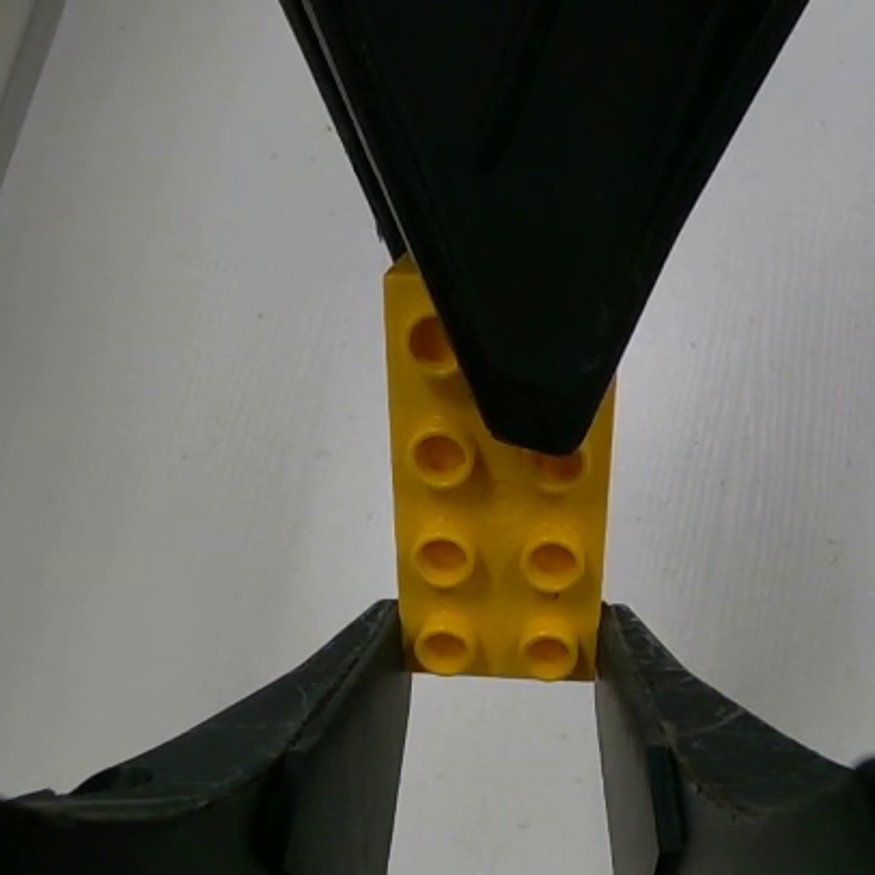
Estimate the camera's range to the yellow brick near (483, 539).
5.0 in
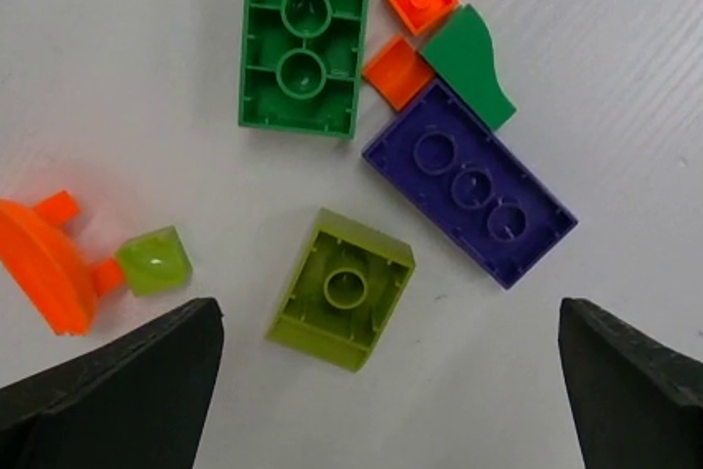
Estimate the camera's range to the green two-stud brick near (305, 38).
6.8 in
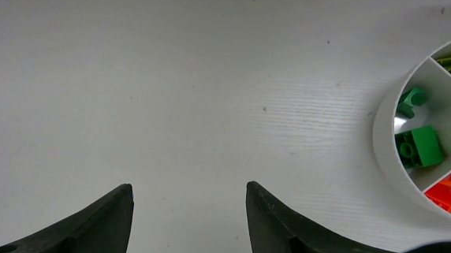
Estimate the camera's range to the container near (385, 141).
10.2 in
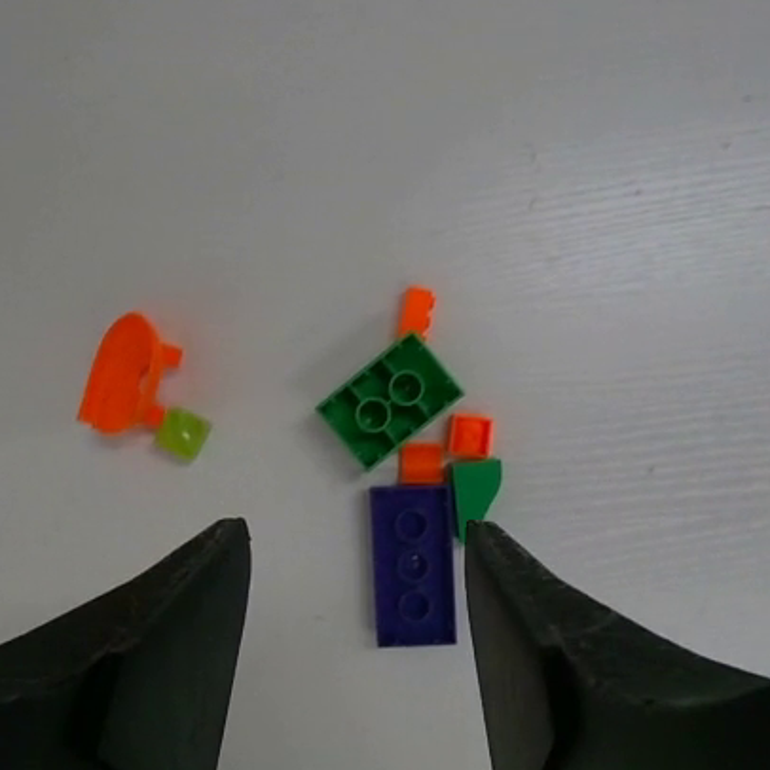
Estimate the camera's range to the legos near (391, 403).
11.3 in
